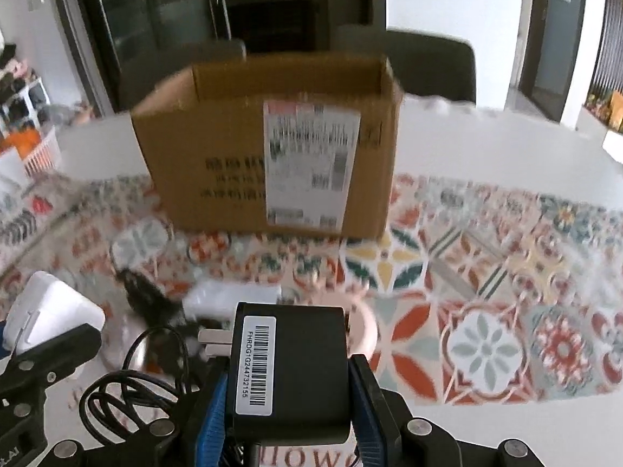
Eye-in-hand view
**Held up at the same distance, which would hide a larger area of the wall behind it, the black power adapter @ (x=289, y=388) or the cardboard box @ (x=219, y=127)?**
The cardboard box.

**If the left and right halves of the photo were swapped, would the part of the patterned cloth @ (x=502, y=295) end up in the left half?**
Yes.

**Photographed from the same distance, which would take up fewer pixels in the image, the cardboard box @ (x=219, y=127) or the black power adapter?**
The black power adapter.

